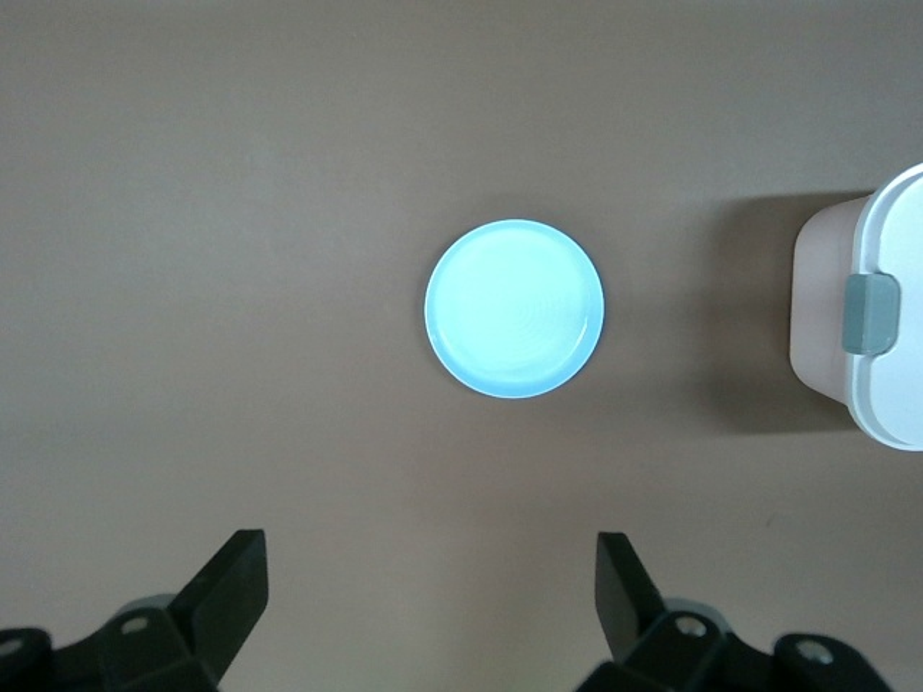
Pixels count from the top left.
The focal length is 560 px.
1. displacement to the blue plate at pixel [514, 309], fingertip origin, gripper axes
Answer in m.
0.060m to the right, 0.070m up and 0.436m forward to get there.
